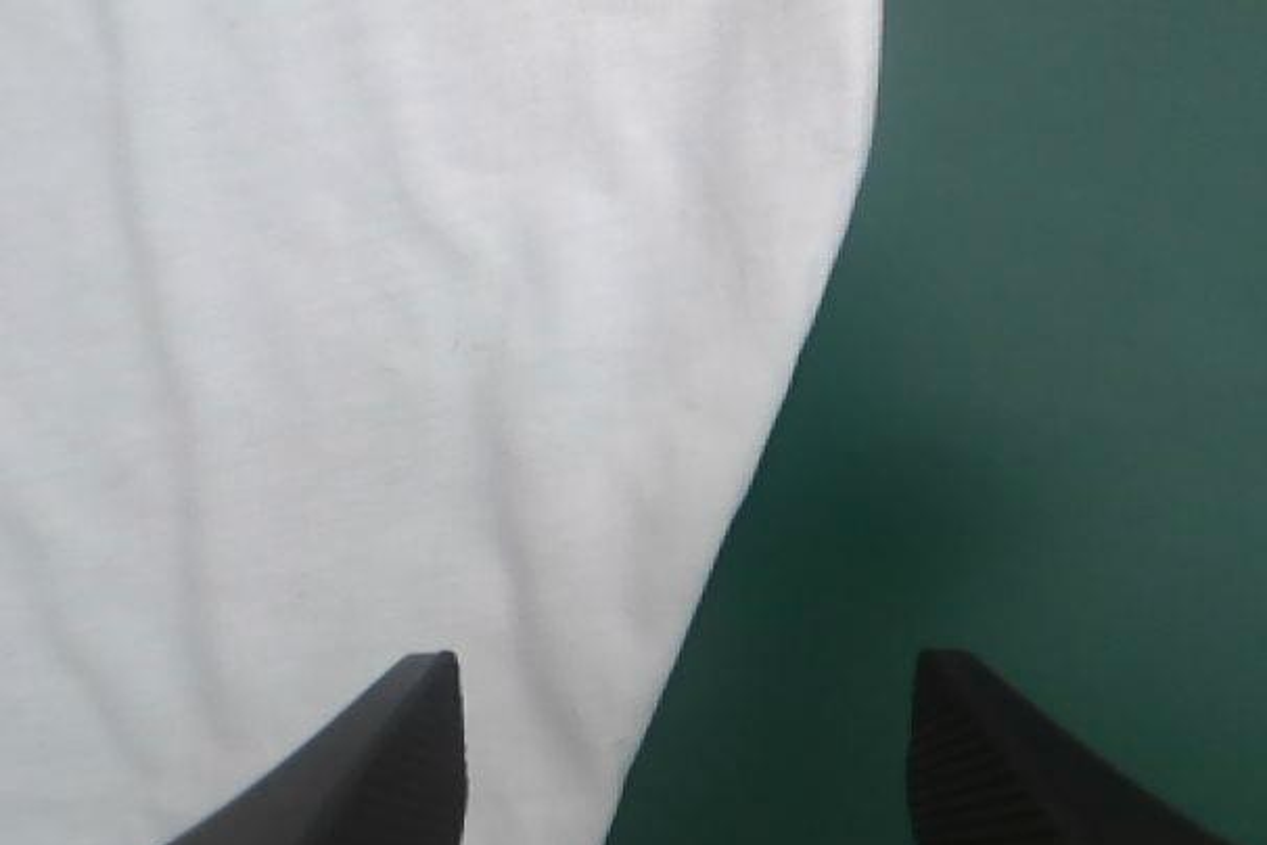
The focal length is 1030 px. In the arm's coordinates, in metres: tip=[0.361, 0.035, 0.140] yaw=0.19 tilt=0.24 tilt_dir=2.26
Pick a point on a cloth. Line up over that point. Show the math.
Cloth: at (377, 314)
Where the gripper would land: (717, 575)
Gap right in the image ≈ -0.063 m
Gap up in the image ≈ 0.046 m
Image right, in the arm's axes = (cos(yaw), sin(yaw)) = (cos(0.19), sin(0.19)) = (0.982, 0.189)
Image up, in the arm's axes = (-sin(yaw), cos(yaw)) = (-0.189, 0.982)
Move = gap right × image right + gap up × image up = -0.063 × (0.982, 0.189) + 0.046 × (-0.189, 0.982) = (-0.071, 0.033) m
New position = tip + move = (0.361, 0.035) + (-0.071, 0.033) = (0.290, 0.068) m
Length of the move = √((-0.071)² + 0.033²) = 0.078 m
Lined up before moving (within 0.02 m)? 0.078 ≥ 0.02, so no
